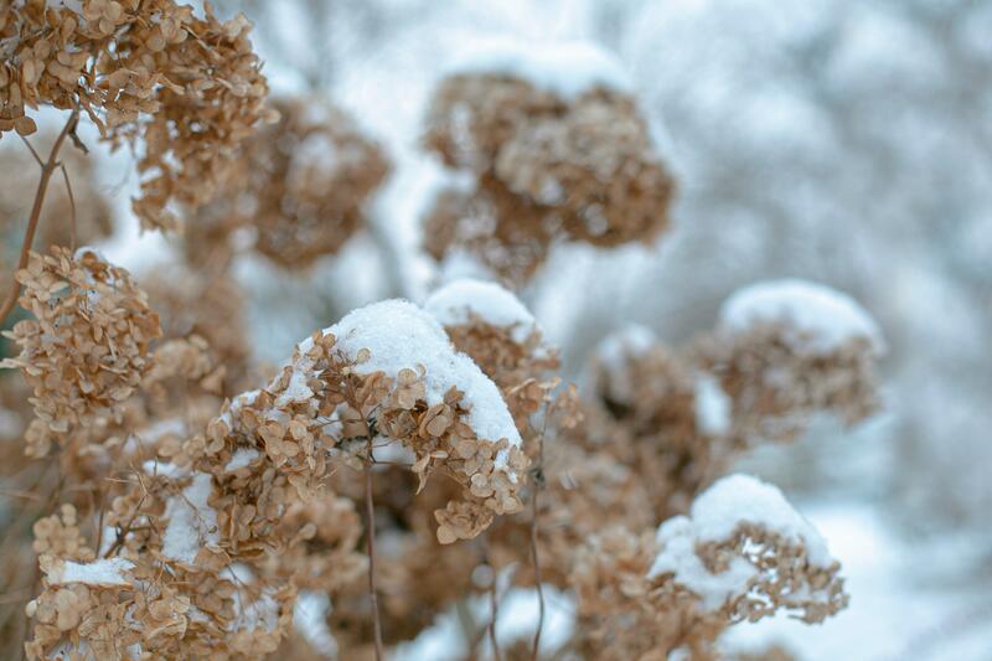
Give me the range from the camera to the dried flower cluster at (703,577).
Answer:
559 millimeters
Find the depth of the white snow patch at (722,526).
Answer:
557 millimeters
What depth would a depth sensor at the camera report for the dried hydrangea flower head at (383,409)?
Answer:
469 millimeters
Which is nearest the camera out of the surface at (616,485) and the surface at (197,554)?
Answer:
the surface at (197,554)
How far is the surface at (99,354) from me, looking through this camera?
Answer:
503 millimeters
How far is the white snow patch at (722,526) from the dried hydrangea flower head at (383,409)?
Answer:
195 millimeters
